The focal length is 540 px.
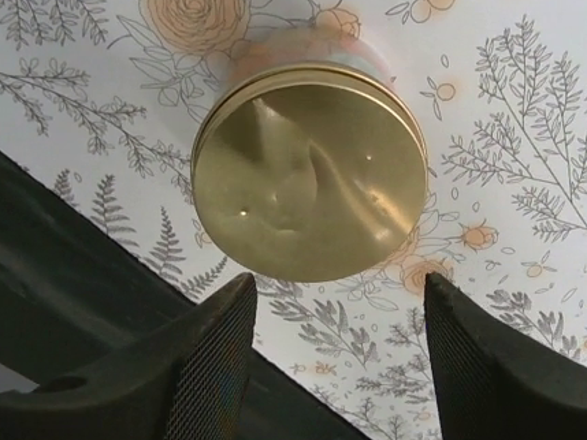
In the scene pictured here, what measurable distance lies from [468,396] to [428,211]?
19.6 cm

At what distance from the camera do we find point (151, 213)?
27.6 centimetres

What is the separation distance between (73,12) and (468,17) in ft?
0.523

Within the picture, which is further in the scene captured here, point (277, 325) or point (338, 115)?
point (277, 325)

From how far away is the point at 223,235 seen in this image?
19.8 centimetres

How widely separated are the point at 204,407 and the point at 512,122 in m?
0.210

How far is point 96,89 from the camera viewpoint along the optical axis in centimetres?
23.7

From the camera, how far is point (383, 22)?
219 mm

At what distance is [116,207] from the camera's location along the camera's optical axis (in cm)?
27.3

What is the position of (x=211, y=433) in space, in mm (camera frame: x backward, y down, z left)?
(-98, 38, 15)

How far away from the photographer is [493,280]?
0.308 meters

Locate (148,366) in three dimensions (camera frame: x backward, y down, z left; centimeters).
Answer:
(-8.5, 2.3, 2.2)

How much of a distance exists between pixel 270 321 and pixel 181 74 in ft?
0.514

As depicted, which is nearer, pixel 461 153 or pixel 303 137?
pixel 303 137

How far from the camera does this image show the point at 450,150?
0.840ft

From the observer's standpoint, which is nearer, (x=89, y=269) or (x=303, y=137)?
(x=303, y=137)

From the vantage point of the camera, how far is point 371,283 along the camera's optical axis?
1.009ft

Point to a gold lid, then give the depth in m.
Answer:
(309, 174), 0.182 m
